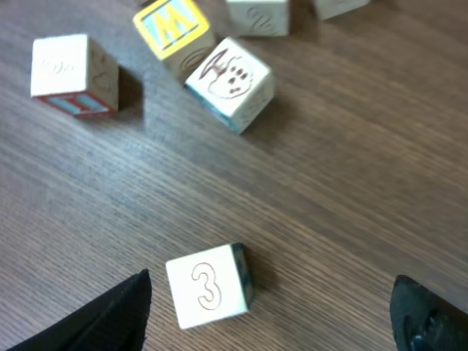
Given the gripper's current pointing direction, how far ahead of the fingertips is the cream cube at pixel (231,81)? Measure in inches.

around 3.2 inches

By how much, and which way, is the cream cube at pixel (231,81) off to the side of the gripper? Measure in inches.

left 0.7 inches

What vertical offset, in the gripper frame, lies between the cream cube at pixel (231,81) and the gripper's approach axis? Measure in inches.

up 1.9 inches

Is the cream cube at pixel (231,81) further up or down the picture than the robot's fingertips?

up

